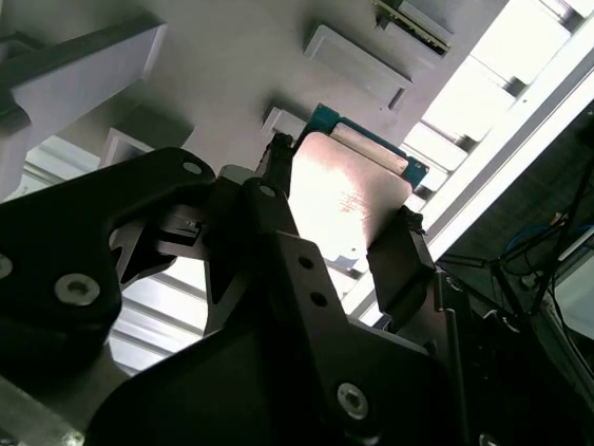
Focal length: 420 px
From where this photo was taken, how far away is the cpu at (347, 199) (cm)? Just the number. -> 14.5
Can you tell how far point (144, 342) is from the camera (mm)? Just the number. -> 362
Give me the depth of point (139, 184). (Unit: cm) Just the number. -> 9.4
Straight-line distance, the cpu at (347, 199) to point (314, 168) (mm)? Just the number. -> 16
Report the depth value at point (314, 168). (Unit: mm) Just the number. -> 140
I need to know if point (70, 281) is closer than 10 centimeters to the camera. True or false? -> True.
